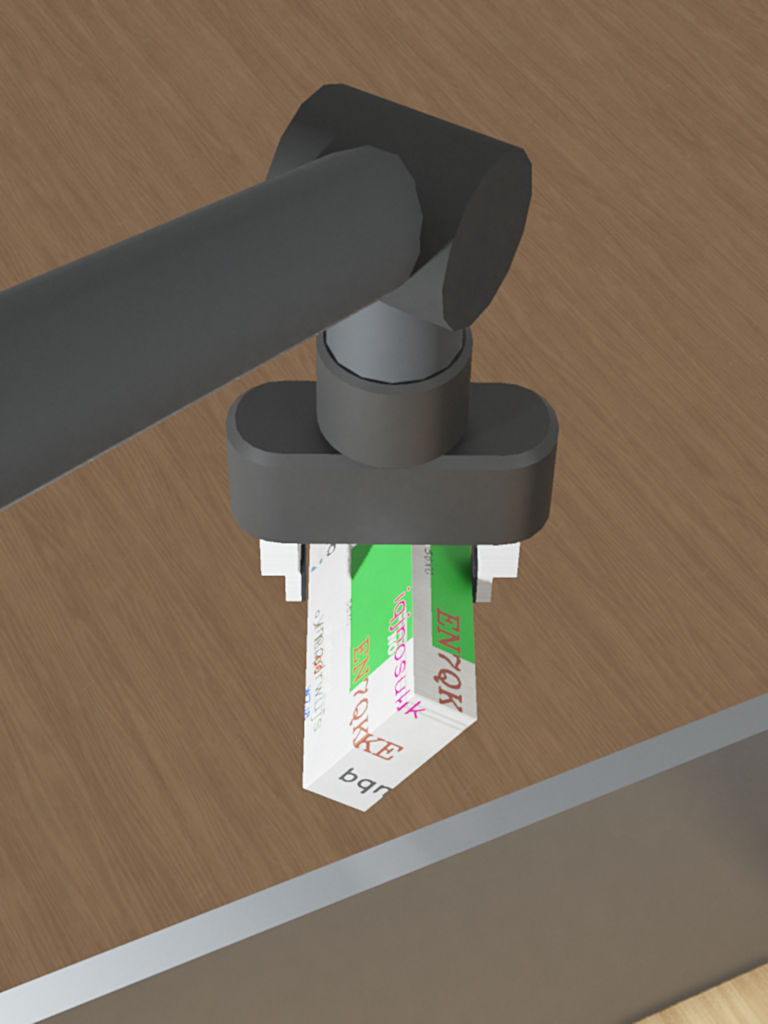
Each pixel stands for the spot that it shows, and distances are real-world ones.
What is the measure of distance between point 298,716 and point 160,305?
194.8 centimetres

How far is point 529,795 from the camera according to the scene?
3.306 ft

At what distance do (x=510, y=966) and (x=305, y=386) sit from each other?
330 millimetres

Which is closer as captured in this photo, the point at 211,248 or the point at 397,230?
the point at 211,248

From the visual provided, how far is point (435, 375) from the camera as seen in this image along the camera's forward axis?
88.0 centimetres

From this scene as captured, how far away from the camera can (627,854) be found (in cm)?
106.0

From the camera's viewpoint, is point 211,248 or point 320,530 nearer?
point 211,248

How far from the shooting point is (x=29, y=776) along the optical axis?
2486mm

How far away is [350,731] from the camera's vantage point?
977 millimetres

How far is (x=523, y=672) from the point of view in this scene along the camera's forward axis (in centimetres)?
265.7

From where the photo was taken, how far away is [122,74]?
11.894 feet

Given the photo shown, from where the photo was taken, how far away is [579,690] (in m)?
2.640

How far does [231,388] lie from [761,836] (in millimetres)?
1986

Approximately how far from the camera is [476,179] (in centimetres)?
79.9

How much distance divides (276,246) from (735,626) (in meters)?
2.095

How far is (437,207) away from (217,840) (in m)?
1.721

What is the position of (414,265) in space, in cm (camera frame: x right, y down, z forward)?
(1.2, -9.4, 80.7)

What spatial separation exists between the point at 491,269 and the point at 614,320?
238.3 centimetres

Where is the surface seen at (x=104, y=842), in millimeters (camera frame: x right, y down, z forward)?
(-320, 378, 2422)

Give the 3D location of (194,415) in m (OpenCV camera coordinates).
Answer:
(-0.267, -0.136, 2.981)

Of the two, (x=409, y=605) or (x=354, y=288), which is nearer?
(x=354, y=288)

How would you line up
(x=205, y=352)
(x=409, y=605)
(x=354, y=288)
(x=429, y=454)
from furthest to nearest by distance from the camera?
1. (x=409, y=605)
2. (x=429, y=454)
3. (x=354, y=288)
4. (x=205, y=352)

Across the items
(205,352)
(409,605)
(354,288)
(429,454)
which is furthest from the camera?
(409,605)
